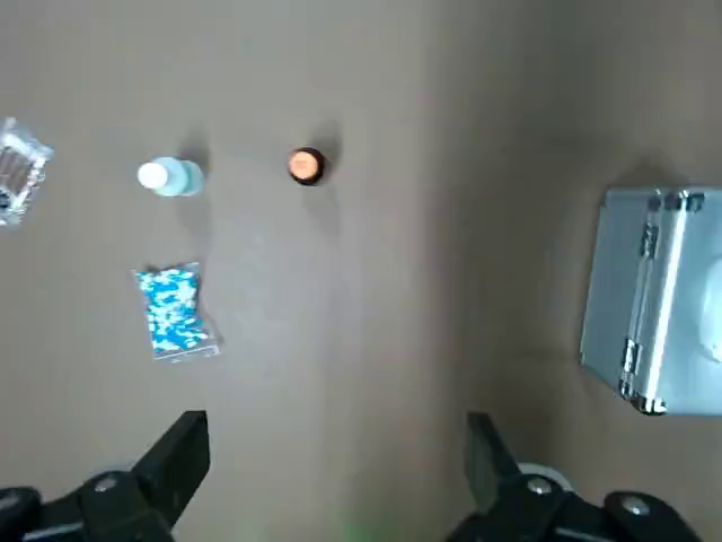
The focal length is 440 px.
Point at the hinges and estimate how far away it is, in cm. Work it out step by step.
Location: (649, 242)
Opposite edges: (646, 257), (652, 224)
Span in the image = sqrt((652 - 646)^2 + (257 - 224)^2) = 34 px
True span ≈ 3.7 cm
Distance from the camera = focal length * true span / span in the image = 440 * 3.7 / 34 = 47.9 cm
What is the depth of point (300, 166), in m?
0.487
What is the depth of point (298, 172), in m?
0.489
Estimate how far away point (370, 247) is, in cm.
60.2
